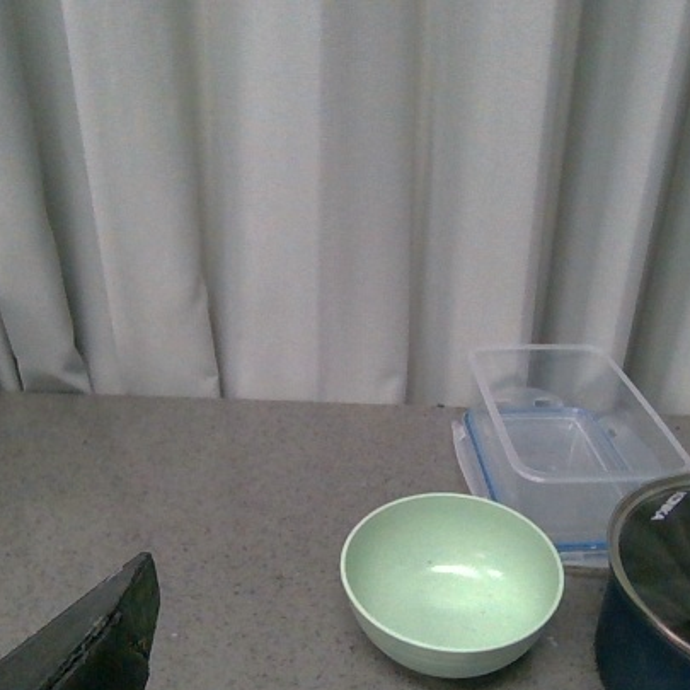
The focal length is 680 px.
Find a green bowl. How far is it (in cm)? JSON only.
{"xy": [454, 580], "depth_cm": 47.3}
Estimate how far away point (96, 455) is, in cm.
63.5
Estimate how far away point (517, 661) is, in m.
0.425
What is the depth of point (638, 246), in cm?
62.5
